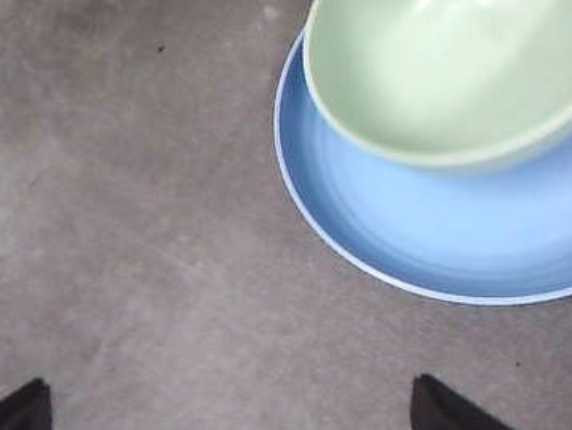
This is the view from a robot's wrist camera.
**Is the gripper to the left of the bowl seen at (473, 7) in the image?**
Yep.

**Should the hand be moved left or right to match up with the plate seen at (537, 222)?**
Right.

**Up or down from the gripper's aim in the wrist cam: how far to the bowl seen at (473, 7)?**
4.5 centimetres up.

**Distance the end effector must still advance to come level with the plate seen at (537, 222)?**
About 20.3 centimetres.

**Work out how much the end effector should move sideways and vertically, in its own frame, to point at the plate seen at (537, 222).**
13.9 centimetres right / 4.5 centimetres down.

